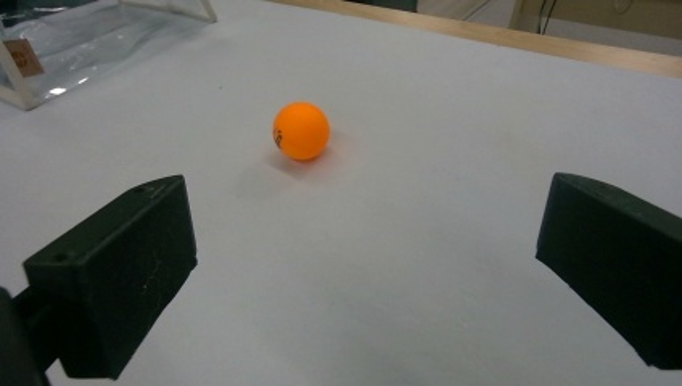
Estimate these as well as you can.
Input: Is the bag at (73, 49) nearer to the camera than the smooth ball at (301, 131), or the other way round?
Output: the smooth ball
Input: Checking: how far is the surface at (298, 227) from my camera right now? Roughly is fine.
Output: approx. 8 in
Input: I want to know how far the surface at (655, 78) is from the camera. Roughly is fine.
Output: approx. 12 in
Input: Taking 30 in as the threshold, is the surface at (116, 135) beyond it from the camera? True or false?
Output: false
Input: Distance of the surface at (301, 290) from the lens? Roughly is fine.
Output: approx. 7 in
